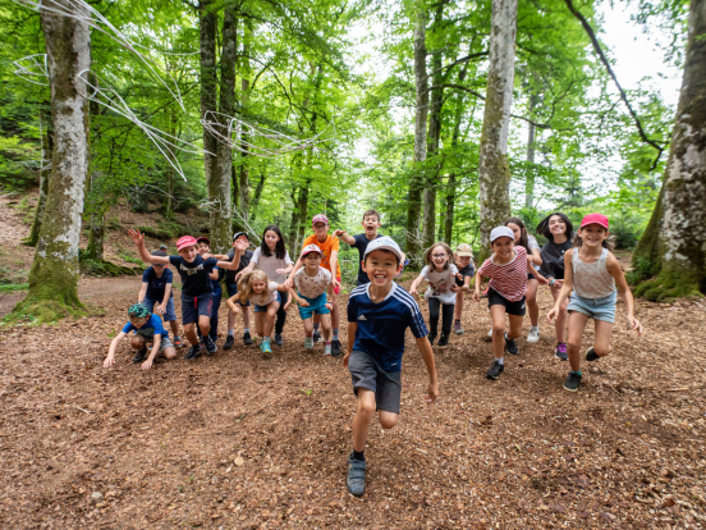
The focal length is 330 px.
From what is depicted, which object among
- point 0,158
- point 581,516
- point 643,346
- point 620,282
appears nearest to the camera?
point 581,516

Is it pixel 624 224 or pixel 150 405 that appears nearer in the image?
pixel 150 405

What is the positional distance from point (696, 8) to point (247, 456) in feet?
35.5

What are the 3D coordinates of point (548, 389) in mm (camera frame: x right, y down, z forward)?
(2314, 1474, 3794)

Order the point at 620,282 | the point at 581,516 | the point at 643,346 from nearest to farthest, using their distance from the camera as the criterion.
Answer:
the point at 581,516 < the point at 620,282 < the point at 643,346

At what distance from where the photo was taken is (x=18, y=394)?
3.72 meters

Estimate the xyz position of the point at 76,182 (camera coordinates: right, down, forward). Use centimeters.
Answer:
(-536, -160, 646)

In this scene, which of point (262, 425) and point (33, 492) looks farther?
point (262, 425)

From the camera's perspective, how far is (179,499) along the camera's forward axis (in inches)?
99.0

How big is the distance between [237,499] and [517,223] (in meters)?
4.74

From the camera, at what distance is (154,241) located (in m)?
19.0

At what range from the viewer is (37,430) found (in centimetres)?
320

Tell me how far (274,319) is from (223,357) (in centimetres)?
97

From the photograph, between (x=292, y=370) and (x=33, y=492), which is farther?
(x=292, y=370)

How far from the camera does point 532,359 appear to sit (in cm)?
461

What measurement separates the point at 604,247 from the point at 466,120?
14.1m

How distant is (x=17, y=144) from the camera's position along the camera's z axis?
14.3 meters

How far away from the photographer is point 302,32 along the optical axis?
766cm

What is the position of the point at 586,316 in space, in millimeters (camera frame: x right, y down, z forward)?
(2750, 608, 3759)

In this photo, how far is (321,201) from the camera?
17312 mm

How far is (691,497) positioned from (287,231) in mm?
20828

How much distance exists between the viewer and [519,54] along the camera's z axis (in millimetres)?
9430

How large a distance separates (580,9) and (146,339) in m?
11.5
